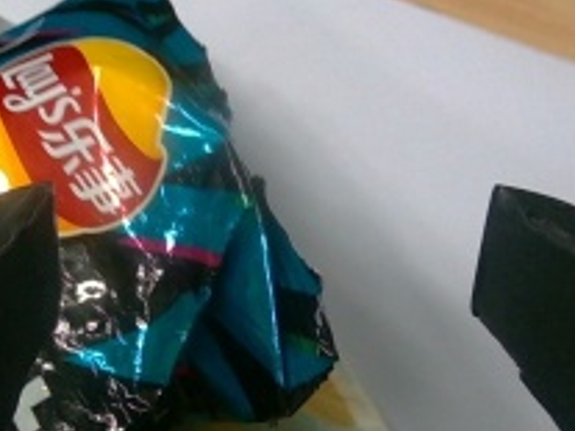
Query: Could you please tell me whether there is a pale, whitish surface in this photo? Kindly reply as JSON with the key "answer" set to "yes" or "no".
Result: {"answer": "yes"}
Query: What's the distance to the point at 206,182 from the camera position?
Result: 0.121 m
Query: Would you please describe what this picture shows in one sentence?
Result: A shiny teal and black Lay's chip bag lies on the left side of a whitish surface, with dark gripper fingers at both sides of the view.
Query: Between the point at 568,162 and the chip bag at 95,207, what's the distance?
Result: 0.188 m
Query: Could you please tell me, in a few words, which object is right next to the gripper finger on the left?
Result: A teal and black chip bag
